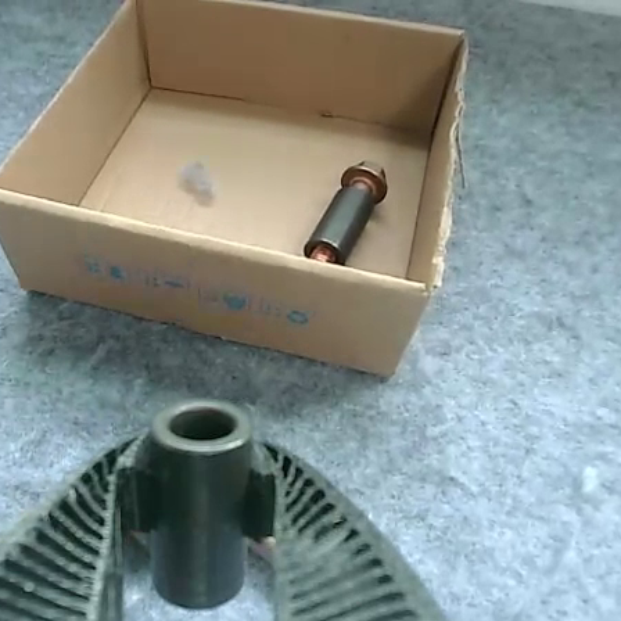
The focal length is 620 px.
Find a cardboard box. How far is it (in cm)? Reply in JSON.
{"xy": [277, 96], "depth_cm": 31.6}
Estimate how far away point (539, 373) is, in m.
0.232
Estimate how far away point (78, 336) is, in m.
0.245
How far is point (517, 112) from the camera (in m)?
0.320
